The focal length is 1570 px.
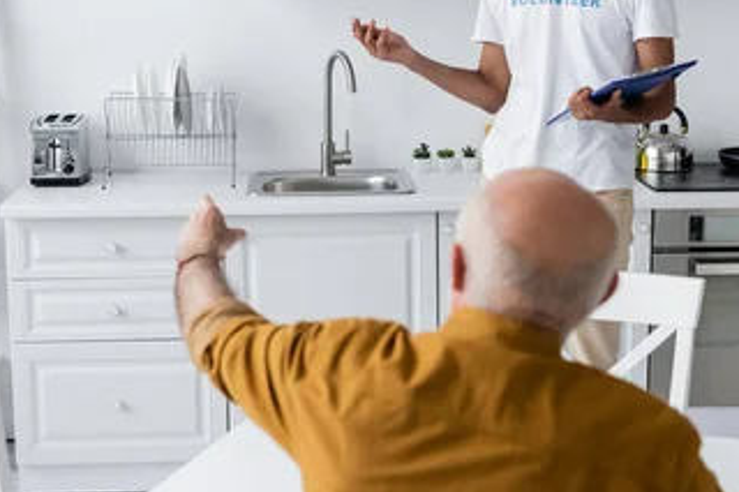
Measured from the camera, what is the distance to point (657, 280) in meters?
2.90

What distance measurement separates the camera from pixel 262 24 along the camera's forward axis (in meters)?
4.65

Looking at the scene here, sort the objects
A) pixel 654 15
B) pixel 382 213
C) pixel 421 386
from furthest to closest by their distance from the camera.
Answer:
pixel 382 213 → pixel 654 15 → pixel 421 386

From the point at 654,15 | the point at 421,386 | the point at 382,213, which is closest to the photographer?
the point at 421,386

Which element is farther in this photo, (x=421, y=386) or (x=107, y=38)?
(x=107, y=38)

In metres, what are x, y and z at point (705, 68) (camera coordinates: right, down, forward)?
(1.02, -0.54, 4.76)

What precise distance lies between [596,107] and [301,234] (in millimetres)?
1170

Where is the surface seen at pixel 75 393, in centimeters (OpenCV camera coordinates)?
(-80, 40, 429)

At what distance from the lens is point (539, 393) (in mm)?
1556

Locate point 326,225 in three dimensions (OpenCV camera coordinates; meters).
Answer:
(-0.11, -0.06, 4.23)

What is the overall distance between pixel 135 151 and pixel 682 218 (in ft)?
5.32

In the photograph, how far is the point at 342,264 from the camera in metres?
4.25

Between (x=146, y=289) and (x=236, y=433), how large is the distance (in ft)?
6.05

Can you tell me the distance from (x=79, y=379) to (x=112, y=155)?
29.5 inches

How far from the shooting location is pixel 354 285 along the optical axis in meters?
4.27

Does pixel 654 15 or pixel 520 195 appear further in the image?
pixel 654 15

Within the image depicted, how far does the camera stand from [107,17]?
15.2 ft

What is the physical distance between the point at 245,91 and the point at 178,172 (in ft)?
1.03

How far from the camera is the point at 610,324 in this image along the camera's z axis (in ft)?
11.1

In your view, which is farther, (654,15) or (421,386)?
(654,15)

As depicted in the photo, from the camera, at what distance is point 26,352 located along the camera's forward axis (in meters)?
4.27

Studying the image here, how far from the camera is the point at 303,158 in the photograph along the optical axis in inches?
186

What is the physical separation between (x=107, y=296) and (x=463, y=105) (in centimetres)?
122
